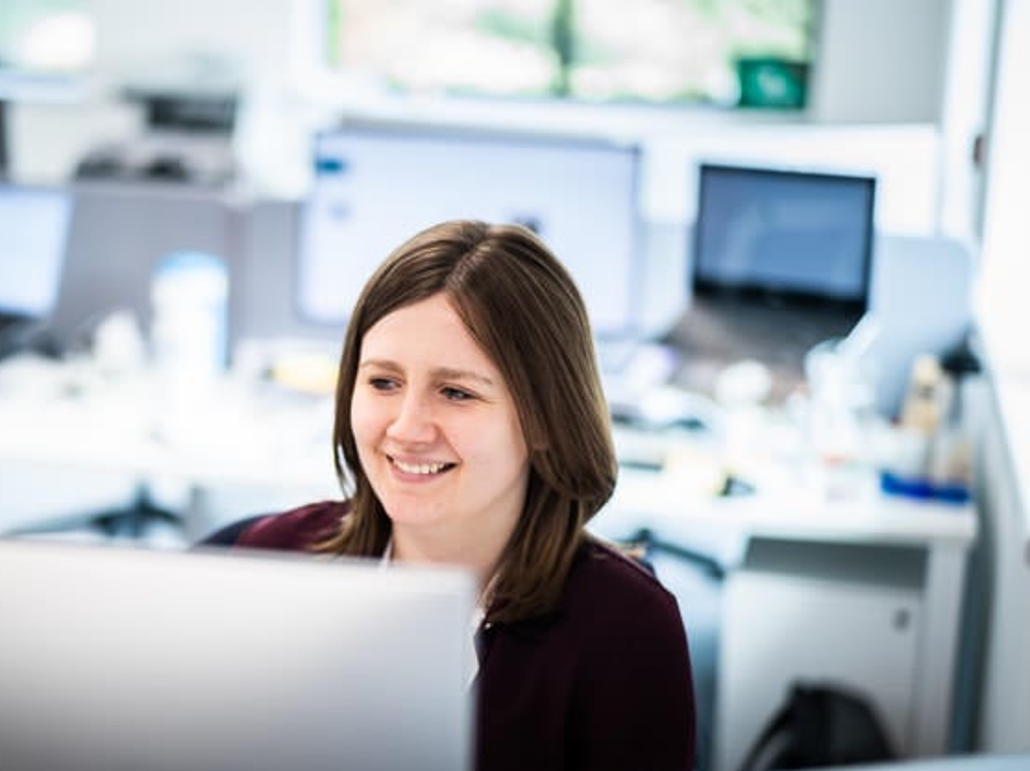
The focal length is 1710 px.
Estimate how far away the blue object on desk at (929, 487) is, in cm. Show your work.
Edge pixels: (879, 481), (970, 499)
Real size ≈ 15.3 cm
Size in pixels = sqrt((970 - 879)^2 + (499 - 481)^2) = 93 px
Distance = focal length * real size / size in pixels = 1710 * 15.3 / 93 = 281.3 cm
